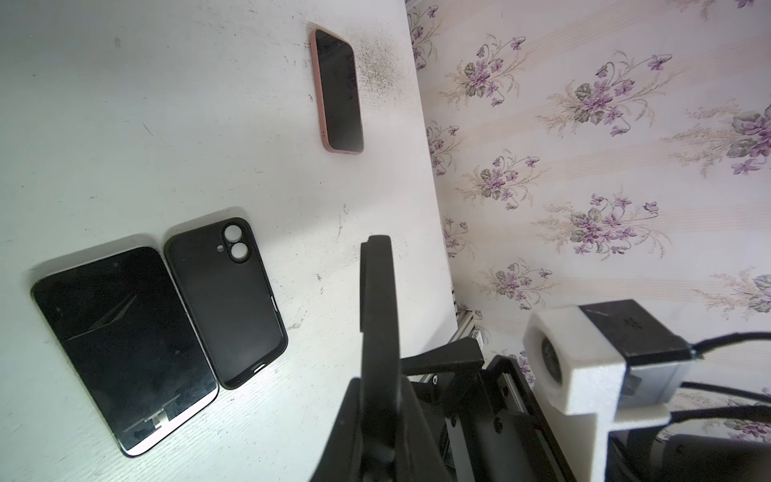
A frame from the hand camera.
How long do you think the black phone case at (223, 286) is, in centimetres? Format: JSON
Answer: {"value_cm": 15.1}
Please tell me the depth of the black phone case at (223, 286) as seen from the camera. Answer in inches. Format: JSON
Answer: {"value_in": 10.4}
